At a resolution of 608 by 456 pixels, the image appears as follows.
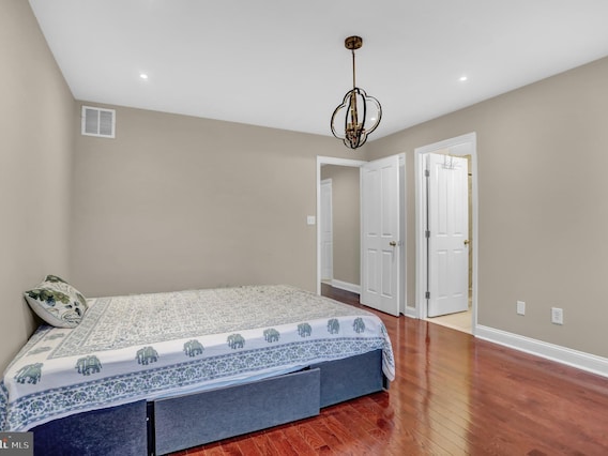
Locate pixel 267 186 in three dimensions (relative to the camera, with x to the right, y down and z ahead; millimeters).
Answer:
(-491, -545, 4465)

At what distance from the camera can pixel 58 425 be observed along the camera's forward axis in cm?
156

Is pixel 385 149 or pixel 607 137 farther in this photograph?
pixel 385 149

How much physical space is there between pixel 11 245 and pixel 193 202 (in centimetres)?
226

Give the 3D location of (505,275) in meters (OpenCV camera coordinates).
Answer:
(2.04, 0.48, 3.43)

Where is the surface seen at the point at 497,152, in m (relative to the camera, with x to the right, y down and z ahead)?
(2.00, -0.78, 3.51)

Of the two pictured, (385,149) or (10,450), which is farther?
(385,149)

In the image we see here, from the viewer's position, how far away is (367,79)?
3.10 metres

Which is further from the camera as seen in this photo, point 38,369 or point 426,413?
point 426,413

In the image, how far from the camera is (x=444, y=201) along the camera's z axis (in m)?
4.62

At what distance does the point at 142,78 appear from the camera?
3.05 m

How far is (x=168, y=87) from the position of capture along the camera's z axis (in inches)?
127

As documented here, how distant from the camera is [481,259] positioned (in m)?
3.64

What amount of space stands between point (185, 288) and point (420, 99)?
11.0 ft

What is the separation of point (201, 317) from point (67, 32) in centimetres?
221

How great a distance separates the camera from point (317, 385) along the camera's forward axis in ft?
7.01

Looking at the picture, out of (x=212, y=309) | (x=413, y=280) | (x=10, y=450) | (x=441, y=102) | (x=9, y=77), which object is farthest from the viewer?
(x=413, y=280)

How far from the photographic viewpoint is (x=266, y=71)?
9.59ft

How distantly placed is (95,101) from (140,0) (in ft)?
6.47

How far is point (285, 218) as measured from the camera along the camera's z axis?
4576 mm

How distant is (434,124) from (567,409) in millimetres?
3157

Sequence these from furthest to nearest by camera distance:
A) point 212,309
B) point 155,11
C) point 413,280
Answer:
point 413,280
point 212,309
point 155,11

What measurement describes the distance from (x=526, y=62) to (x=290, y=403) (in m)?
3.18
